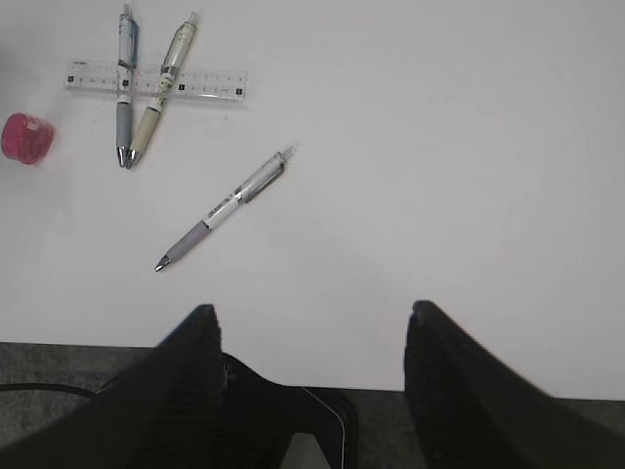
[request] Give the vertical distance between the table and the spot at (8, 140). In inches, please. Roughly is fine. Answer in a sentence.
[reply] Measured up from the table, the spot at (8, 140) is at 1 inch.
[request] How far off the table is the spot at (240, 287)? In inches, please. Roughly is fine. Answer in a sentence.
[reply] Relative to the table, the height of the spot at (240, 287) is 0 inches.
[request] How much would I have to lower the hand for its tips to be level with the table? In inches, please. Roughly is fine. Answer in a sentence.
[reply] To bring its tips level with the table, the hand must descend 10 inches.
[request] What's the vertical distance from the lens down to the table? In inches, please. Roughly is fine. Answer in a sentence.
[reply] The camera is 15 inches above the table.
